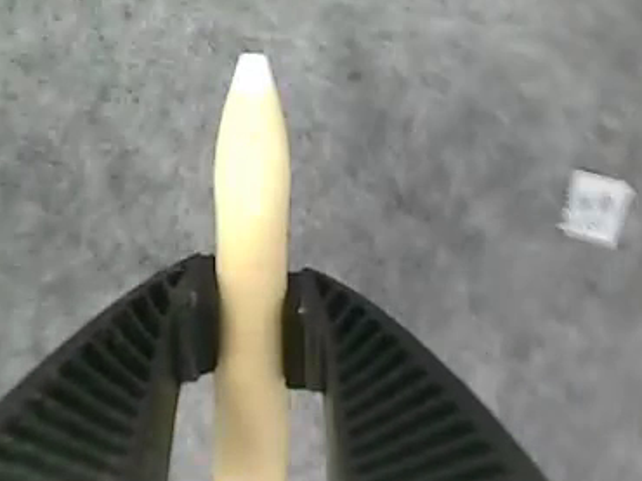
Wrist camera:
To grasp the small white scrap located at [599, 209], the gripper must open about 14 millimetres.
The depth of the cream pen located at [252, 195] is 124 millimetres.
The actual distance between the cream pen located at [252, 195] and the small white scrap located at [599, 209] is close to 83 millimetres.
